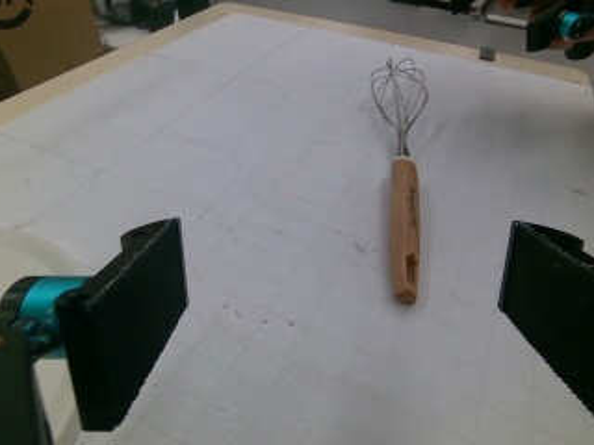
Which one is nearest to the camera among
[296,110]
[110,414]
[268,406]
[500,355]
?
[110,414]

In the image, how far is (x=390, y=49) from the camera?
1.793 ft

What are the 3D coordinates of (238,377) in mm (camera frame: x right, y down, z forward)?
(-29, 78, 203)

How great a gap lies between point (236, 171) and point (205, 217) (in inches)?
2.30

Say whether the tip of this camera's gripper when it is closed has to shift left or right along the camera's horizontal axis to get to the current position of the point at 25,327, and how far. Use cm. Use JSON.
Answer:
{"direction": "left", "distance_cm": 5.9}

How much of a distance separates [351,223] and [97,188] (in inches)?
7.58

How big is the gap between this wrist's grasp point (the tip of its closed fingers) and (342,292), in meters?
0.14

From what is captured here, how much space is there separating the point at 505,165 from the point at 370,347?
0.23 m

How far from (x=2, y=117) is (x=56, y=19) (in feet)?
5.04

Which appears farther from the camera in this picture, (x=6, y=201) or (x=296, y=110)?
(x=296, y=110)

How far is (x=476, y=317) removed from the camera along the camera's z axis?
234 mm

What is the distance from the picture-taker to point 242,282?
24.6 centimetres

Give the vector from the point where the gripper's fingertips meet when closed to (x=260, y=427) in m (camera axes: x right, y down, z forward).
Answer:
(-0.028, 0.087, 0.073)

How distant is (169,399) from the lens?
0.635 feet

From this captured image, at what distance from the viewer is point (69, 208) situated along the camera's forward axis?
28.9 cm

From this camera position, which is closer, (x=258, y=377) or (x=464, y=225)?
(x=258, y=377)

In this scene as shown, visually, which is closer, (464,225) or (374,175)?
(464,225)

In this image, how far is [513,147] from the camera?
0.37m

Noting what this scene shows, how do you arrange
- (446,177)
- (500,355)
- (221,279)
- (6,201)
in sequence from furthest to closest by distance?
(446,177), (6,201), (221,279), (500,355)

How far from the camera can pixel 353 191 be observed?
31.4 cm

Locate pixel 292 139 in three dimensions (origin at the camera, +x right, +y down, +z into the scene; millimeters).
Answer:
(-4, -75, 365)

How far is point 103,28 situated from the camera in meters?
2.18

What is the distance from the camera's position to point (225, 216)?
11.37 inches

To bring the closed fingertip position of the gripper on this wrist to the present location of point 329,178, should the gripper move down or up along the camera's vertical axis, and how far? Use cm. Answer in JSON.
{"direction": "up", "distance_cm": 4.3}

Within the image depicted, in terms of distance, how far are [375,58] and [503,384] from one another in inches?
16.97

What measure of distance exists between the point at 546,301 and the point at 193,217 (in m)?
0.24

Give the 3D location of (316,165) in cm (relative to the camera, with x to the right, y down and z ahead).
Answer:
(1.6, -4.7, 33.8)
